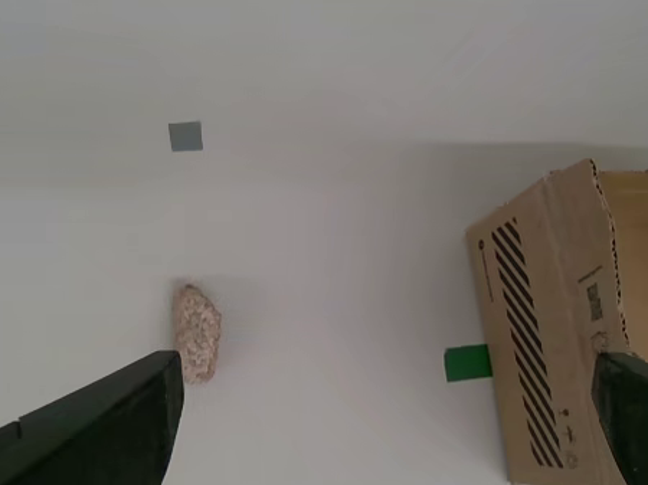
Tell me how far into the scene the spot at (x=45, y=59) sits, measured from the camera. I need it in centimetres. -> about 41.2 centimetres
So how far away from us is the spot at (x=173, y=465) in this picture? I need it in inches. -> about 13.8 inches
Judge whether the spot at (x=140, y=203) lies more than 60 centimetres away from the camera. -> no
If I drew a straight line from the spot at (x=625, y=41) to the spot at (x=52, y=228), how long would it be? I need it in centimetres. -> about 51.8 centimetres
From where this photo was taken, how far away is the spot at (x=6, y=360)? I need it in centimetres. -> about 34.9 centimetres
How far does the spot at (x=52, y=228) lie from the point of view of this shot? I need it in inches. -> about 14.9 inches
